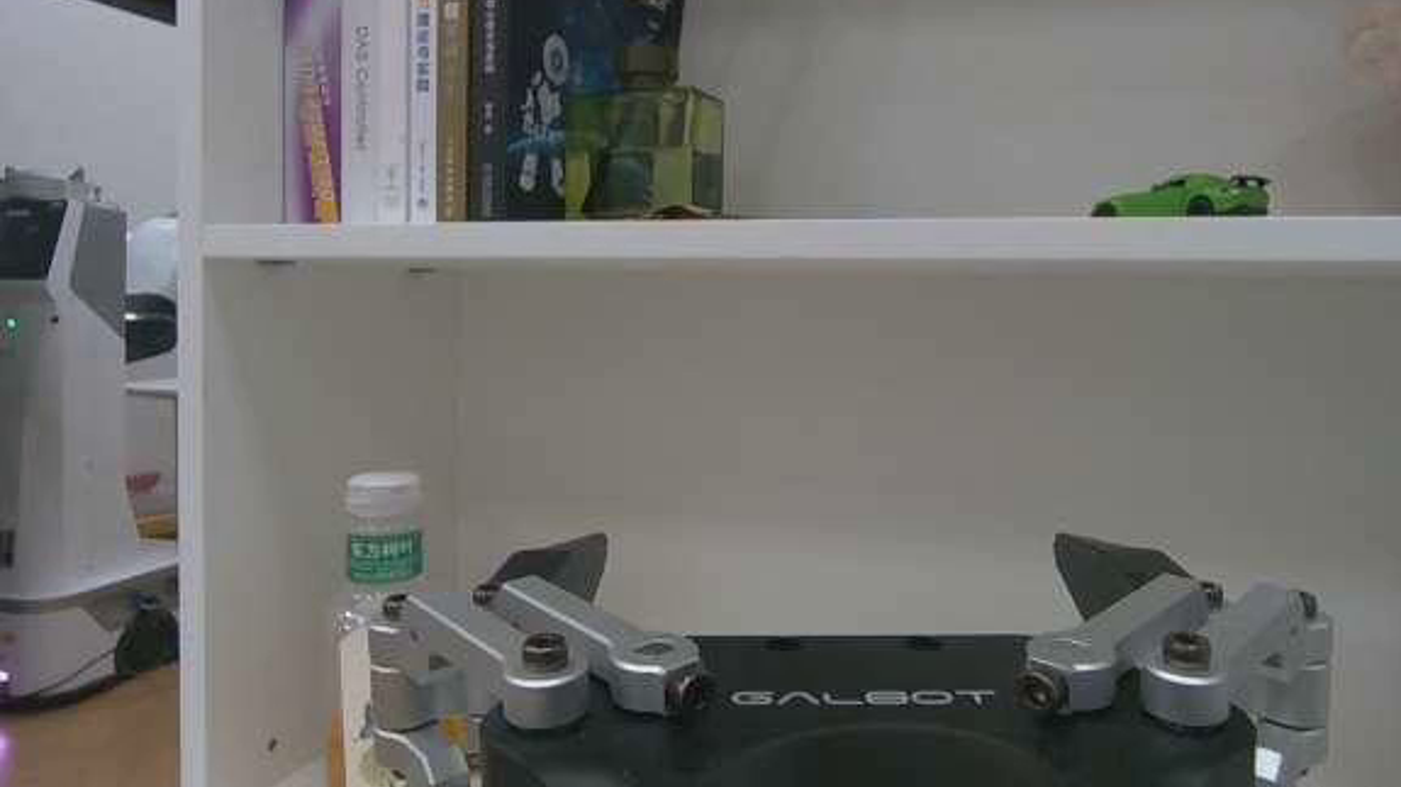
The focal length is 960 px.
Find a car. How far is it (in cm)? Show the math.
Position in the image: (1182, 196)
Endpoints: (1104, 197), (1272, 193)
Apparent size = √((1272 - 1104)² + (197 - 193)²) = 168 px
Real size ≈ 7.5 cm
Depth = focal length · real size / apparent size = 960 · 7.5 / 168 = 42.9 cm
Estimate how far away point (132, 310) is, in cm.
257.5
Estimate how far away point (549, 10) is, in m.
0.569
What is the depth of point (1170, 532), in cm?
61.8
